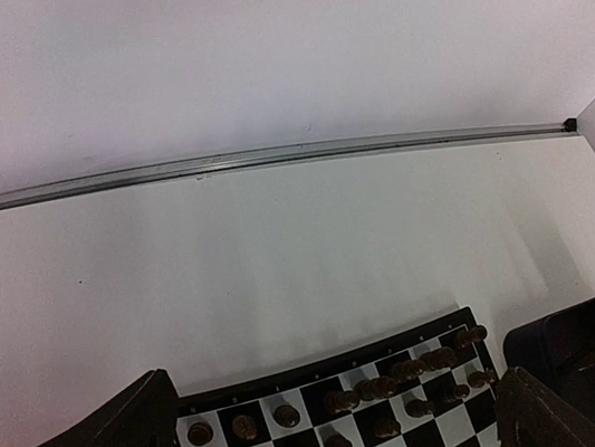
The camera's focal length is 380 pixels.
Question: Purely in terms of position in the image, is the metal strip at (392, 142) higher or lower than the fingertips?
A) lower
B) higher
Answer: B

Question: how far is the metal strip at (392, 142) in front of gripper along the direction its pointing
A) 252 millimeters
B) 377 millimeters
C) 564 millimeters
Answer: B

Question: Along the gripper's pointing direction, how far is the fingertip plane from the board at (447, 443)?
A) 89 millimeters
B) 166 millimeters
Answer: A

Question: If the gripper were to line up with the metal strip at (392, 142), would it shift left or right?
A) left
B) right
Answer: B

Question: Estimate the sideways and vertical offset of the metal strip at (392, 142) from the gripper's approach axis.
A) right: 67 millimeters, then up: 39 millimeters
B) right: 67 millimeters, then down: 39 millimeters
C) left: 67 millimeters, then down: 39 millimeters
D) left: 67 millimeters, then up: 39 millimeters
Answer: B

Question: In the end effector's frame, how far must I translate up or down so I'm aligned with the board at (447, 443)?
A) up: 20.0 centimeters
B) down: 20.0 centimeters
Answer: B

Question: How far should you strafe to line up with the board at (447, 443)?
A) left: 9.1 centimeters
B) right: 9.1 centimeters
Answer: B

